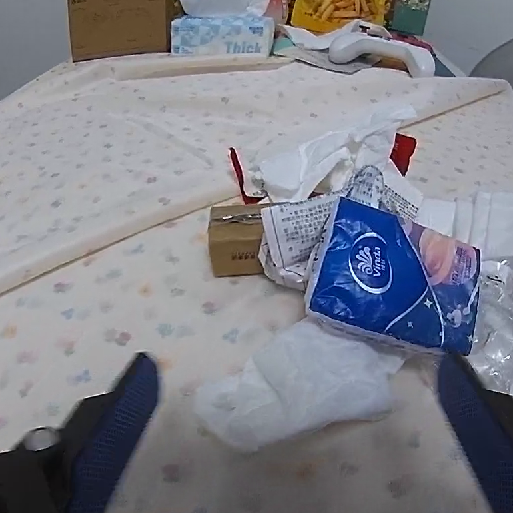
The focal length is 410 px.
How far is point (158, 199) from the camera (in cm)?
25.3
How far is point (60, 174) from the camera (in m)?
0.288
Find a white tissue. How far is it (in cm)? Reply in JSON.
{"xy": [312, 378], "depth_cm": 14.4}
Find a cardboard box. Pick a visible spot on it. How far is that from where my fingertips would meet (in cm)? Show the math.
Where the fingertips would meet: pixel (294, 354), depth: about 13.1 cm
Cardboard box: pixel (234, 228), depth: about 21.4 cm
Forward = object depth - fingertip depth = 21.4 - 13.1 = 8.3 cm
Right of the fingertips: about -3.1 cm
Down from the fingertips: about -4.5 cm
Total distance = sqrt(forward^2 + right^2 + down^2) = sqrt(8.3^2 + (-3.1)^2 + (-4.5)^2) = 9.9 cm
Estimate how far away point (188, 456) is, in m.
0.147
